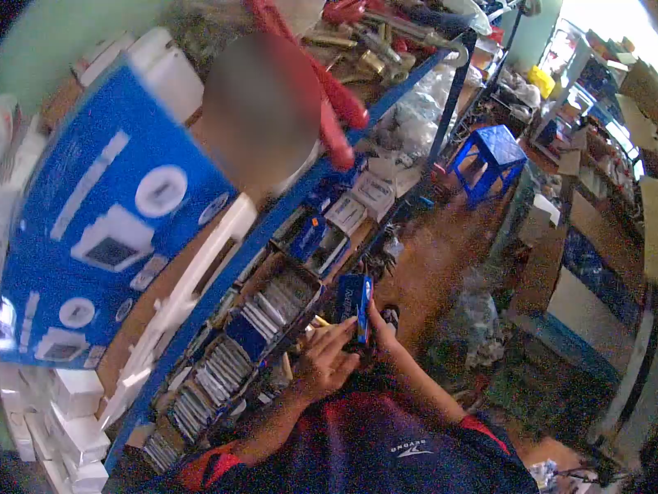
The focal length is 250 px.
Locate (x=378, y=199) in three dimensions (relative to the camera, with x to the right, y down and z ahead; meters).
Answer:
(0.147, -0.142, 0.735)

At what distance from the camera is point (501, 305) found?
34.18 inches

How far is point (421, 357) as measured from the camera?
3.786 ft

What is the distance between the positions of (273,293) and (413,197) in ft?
3.411

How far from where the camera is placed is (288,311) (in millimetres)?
668

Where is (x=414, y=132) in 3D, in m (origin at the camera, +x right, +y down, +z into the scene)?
(0.279, -0.373, 0.733)

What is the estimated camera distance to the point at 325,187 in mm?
710

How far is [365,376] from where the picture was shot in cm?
40.5

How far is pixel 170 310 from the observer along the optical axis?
15.5 centimetres

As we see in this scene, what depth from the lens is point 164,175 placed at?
0.154m

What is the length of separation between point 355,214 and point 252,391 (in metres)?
0.594

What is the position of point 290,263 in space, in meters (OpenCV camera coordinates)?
(-0.106, 0.046, 0.691)

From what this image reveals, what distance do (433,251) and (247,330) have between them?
3.618 ft

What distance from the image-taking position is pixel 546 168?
52.24 inches

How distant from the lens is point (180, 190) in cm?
17.2
